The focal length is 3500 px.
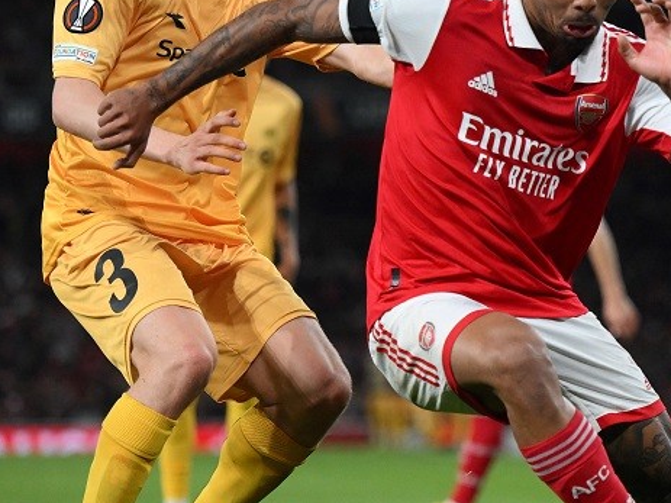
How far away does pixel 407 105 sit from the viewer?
10.5 meters

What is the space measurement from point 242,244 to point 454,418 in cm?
3845

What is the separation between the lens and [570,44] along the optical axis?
10.2 metres

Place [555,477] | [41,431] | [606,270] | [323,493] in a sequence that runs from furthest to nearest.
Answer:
[41,431] > [323,493] > [606,270] > [555,477]

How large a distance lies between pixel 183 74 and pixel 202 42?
0.90ft

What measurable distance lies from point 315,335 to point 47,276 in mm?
883

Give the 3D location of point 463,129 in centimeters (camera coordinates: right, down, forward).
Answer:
(37, -36, 1024)

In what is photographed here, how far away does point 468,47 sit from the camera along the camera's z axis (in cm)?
1020

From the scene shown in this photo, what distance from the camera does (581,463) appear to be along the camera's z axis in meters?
9.43

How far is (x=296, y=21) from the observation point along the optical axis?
10161mm

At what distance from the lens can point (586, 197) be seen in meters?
10.5

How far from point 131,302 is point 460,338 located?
4.17 ft

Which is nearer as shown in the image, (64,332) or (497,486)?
(497,486)

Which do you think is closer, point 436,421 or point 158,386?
point 158,386

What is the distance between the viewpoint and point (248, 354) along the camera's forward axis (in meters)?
11.3

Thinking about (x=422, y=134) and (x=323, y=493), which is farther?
(x=323, y=493)

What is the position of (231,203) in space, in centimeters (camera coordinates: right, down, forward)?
(-35, -16, 1162)

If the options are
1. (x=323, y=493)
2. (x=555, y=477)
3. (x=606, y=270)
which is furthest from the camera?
(x=323, y=493)

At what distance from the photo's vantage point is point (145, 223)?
11.1 metres

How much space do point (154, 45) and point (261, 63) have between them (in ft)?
2.03

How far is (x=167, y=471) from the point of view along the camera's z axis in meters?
18.9

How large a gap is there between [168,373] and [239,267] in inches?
48.3

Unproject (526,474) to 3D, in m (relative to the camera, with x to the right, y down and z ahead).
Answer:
(2.04, 2.38, 37.28)
